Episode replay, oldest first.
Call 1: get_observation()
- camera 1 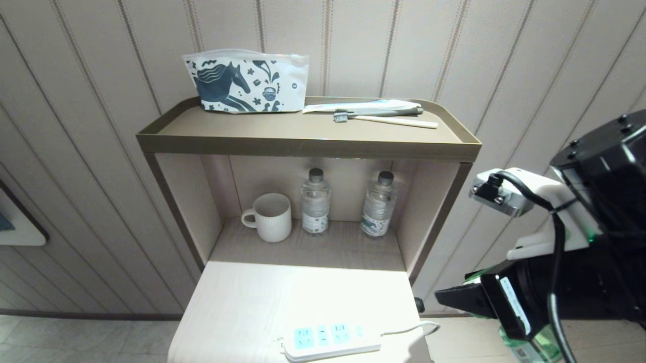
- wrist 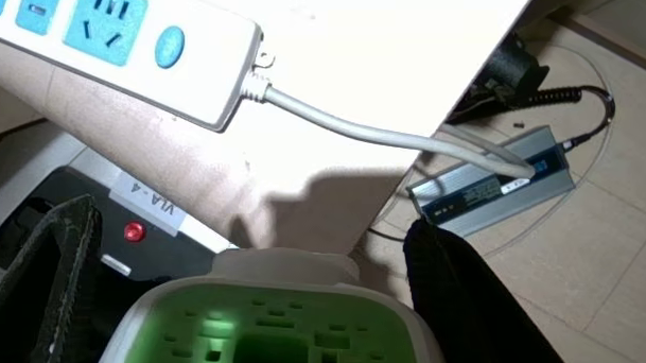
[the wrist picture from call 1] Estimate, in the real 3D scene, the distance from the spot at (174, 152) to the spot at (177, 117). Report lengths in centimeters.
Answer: 1.9 centimeters
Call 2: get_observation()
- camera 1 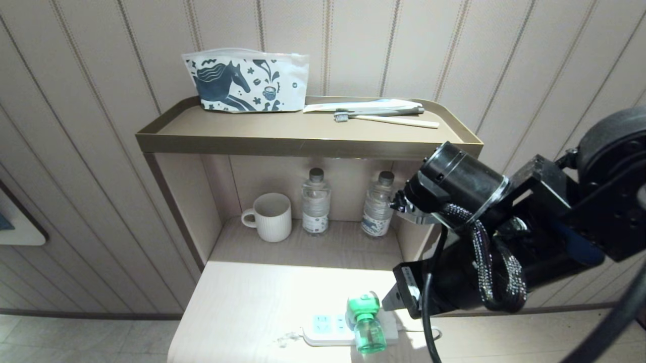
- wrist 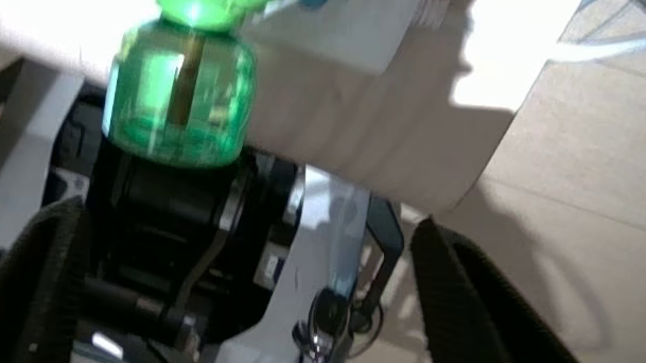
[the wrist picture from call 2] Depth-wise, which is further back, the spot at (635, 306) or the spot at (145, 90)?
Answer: The spot at (635, 306)
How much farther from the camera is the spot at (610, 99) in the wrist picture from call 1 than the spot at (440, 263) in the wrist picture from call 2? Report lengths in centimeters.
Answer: 102.2 centimeters
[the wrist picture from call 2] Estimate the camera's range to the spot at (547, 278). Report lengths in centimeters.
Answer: 120.5 centimeters
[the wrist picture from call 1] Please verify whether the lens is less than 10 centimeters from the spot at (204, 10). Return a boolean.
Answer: False
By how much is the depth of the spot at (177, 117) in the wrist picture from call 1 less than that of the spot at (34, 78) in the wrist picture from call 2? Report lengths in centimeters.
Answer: 48.7 centimeters
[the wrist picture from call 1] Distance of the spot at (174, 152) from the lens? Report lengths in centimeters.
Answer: 37.3 centimeters
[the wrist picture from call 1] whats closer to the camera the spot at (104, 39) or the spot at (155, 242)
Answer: The spot at (104, 39)
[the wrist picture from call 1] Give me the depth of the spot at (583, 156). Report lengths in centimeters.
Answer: 116.1 centimeters
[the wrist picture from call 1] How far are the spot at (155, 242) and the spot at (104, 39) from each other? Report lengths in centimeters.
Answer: 61.6 centimeters
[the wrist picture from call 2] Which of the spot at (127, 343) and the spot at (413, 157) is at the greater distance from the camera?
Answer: The spot at (127, 343)
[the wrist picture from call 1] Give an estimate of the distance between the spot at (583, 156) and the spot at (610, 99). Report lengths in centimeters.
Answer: 8.9 centimeters
